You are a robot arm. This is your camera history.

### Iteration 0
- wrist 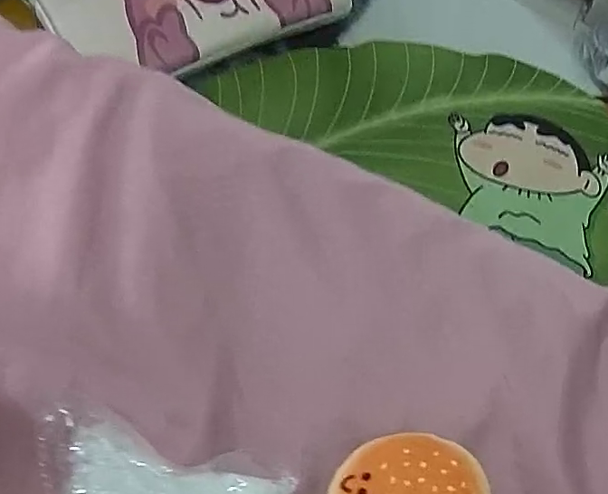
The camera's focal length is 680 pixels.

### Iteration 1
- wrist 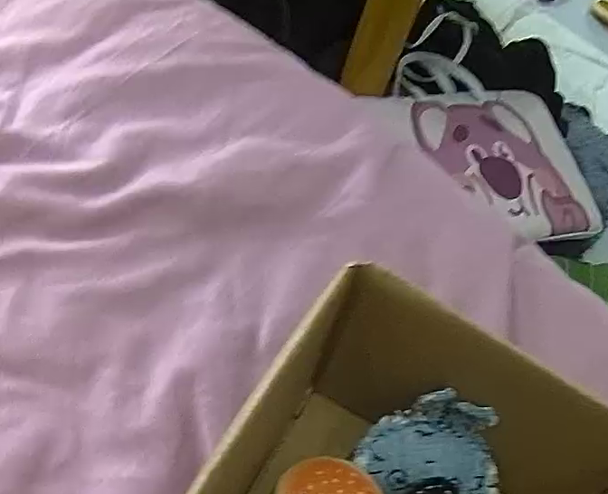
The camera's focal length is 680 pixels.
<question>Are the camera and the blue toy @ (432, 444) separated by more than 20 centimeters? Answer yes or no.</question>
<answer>Yes</answer>
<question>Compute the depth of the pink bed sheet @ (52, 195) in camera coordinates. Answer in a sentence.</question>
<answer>From the lens, the pink bed sheet @ (52, 195) is about 34.4 centimeters away.</answer>
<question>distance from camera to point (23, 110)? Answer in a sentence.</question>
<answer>In this image, the depth of point (23, 110) is roughly 37.9 centimeters.</answer>
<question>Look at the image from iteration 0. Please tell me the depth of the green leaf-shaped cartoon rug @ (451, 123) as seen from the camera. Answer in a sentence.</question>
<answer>Seen from the camera, the green leaf-shaped cartoon rug @ (451, 123) lies at a depth of 84.9 centimeters.</answer>
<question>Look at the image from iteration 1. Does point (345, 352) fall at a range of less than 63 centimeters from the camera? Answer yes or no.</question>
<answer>Yes</answer>
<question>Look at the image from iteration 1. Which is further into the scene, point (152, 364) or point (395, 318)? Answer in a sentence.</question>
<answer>When point (152, 364) and point (395, 318) are compared by camera distance, the farther is point (152, 364).</answer>
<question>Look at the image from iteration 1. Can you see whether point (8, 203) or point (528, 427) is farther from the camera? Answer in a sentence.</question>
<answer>Of point (8, 203) and point (528, 427), the more remote from the camera is point (8, 203).</answer>
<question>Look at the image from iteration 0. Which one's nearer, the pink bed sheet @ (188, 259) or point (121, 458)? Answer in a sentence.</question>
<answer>Comparing the pink bed sheet @ (188, 259) and point (121, 458), the smaller distance from the camera belongs to point (121, 458).</answer>
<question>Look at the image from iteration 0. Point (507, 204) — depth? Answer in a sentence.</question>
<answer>Point (507, 204) has a depth from the camera of 79.2 centimeters.</answer>
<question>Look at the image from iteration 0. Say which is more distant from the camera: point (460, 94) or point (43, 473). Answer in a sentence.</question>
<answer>Of point (460, 94) and point (43, 473), the camera is farther from point (460, 94).</answer>
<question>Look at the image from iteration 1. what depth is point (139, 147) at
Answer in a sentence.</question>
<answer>Seen from the camera, point (139, 147) lies at a depth of 37.4 centimeters.</answer>
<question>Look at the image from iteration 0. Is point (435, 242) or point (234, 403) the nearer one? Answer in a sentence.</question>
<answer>Of point (435, 242) and point (234, 403), nearest the camera position is point (234, 403).</answer>
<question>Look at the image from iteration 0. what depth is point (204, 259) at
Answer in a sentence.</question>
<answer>Seen from the camera, point (204, 259) lies at a depth of 22.1 centimeters.</answer>
